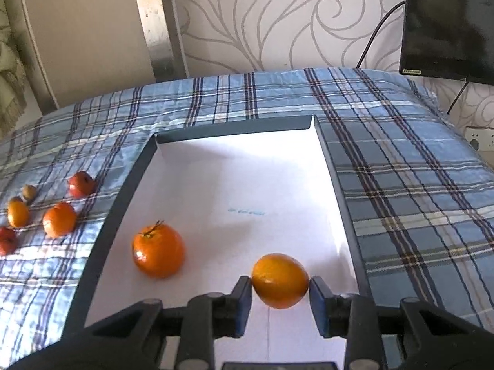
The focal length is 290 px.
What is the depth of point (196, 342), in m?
0.06
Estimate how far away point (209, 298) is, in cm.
9.2
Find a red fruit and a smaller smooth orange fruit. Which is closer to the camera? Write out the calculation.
Red fruit: at (82, 184), depth ≈ 27.3 cm
Smaller smooth orange fruit: at (280, 279), depth ≈ 14.0 cm
Comparison: 14.0 < 27.3
Answer: smaller smooth orange fruit
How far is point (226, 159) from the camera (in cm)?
29.6
